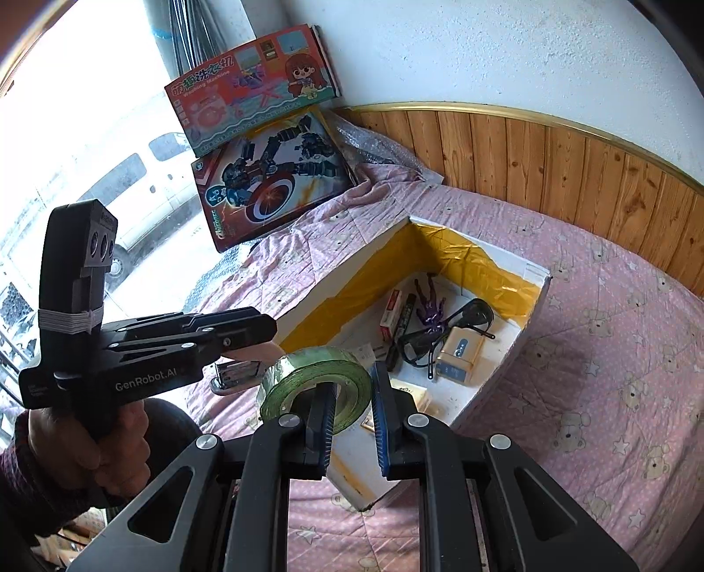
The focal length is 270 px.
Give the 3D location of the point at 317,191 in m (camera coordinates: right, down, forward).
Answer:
(-0.107, -0.334, 0.782)

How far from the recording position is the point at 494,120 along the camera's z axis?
16.42 inches

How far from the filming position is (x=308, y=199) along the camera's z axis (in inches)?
30.85

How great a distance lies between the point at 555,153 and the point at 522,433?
550mm

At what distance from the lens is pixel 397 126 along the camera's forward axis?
0.614 m

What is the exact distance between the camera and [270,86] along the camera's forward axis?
1.960ft

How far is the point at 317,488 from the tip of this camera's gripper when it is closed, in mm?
252

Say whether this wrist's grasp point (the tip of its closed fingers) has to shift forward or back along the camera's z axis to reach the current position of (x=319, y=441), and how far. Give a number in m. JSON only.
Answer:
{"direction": "back", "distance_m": 0.056}

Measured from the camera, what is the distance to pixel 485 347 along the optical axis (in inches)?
13.36

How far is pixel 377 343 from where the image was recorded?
1.293ft

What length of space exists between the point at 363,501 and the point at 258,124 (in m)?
0.891

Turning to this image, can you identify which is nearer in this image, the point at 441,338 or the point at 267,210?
the point at 441,338

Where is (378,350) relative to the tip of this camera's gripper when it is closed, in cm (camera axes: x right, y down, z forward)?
(3.7, 3.6, 25.6)

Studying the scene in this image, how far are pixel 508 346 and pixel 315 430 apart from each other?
1.089 feet

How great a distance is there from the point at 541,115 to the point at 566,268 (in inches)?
12.66

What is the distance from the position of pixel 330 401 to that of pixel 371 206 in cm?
69.0

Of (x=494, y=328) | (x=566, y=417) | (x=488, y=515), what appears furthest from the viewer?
(x=494, y=328)

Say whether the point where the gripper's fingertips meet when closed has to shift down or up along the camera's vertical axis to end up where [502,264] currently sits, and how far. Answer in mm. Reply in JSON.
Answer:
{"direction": "up", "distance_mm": 83}

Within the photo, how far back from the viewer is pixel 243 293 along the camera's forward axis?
1.923ft

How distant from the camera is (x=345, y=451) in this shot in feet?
1.016

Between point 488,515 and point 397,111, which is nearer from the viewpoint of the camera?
point 488,515

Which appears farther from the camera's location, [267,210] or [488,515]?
[267,210]

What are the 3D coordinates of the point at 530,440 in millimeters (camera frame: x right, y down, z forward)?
(212, 167, 239)

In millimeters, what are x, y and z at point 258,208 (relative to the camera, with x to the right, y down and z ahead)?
(-283, -277, 752)

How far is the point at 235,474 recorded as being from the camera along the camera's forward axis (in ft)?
0.207

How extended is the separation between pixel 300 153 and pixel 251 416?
0.716 metres

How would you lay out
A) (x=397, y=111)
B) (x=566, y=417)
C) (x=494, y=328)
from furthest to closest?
(x=397, y=111) > (x=494, y=328) > (x=566, y=417)
